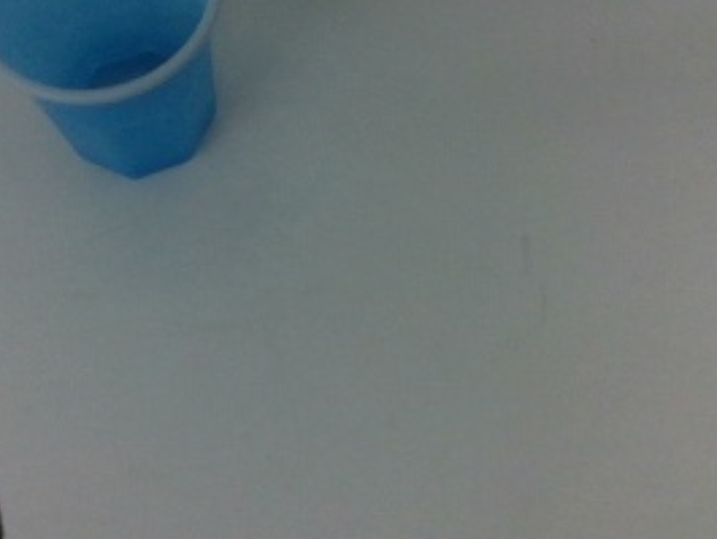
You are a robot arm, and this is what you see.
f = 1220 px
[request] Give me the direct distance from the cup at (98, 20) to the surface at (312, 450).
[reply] Close to 15.7 cm.
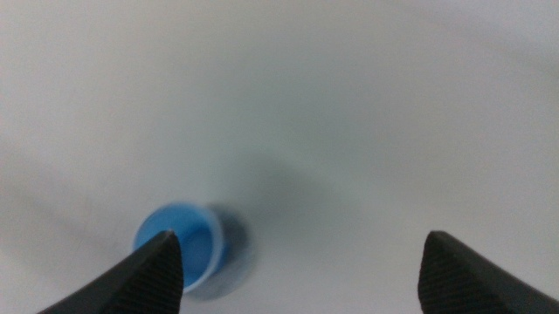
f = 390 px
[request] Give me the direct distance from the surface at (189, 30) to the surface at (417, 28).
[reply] Close to 25.8 cm.
